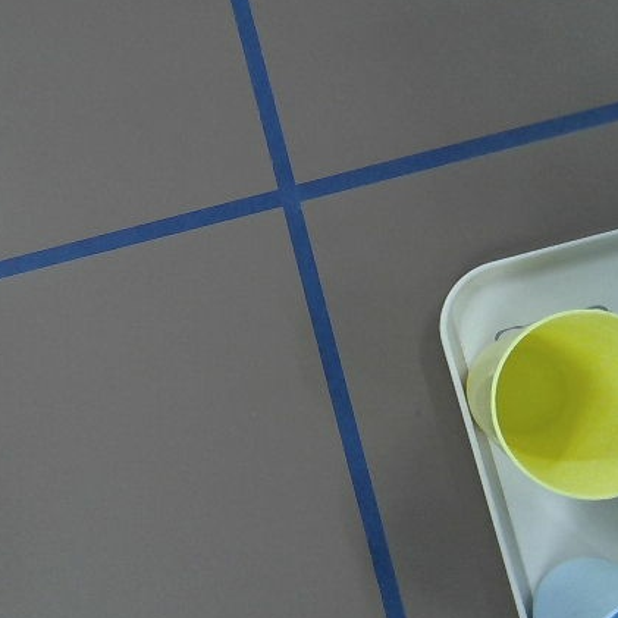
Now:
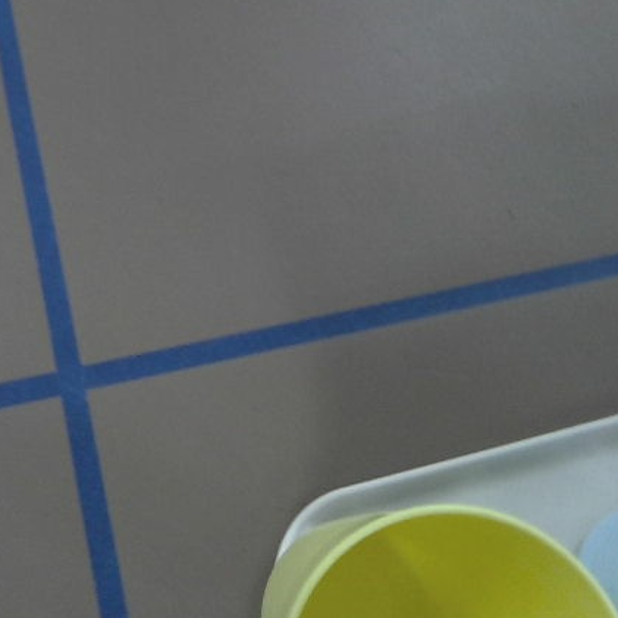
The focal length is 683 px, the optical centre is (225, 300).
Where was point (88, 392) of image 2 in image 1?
[302, 203]
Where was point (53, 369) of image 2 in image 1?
[276, 187]
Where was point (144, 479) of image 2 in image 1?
[346, 262]
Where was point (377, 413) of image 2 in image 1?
[522, 210]
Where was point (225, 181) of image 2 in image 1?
[399, 31]
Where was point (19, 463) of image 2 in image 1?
[259, 253]
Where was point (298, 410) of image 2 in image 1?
[459, 210]
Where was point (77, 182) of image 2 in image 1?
[281, 42]
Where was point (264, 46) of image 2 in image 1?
out of view
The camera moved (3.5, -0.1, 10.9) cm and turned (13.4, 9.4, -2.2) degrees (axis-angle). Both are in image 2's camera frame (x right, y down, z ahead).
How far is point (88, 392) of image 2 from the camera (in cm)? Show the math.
Same point in image 1: (302, 203)
Lens distortion: small
Without the rotation = (302, 203) rotated by (-13.4, -9.4, 2.2) degrees = (190, 365)
Parallax in x = 190 − 88 = 102 px
Pixels from centre = 190 − 225 = -35 px
Depth = (focal length × move right − pixels from centre × move ahead) ÷ parallax = (683 × 3.5 − (-35) × 10.9) ÷ 102 = (2390.5 − (-381.5)) ÷ 102 = 2772 ÷ 102 = 27.2 cm
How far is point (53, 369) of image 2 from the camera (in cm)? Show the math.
Same point in image 1: (276, 187)
Lens distortion: small
Without the rotation = (276, 187) rotated by (-13.4, -9.4, 2.2) degrees = (164, 348)
Parallax in x = 164 − 53 = 111 px
Pixels from centre = 164 − 225 = -61 px
Depth = (focal length × move right − pixels from centre × move ahead) ÷ parallax = (683 × 3.5 − (-61) × 10.9) ÷ 111 = (2390.5 − (-664.9)) ÷ 111 = 3055.4 ÷ 111 = 27.5 cm
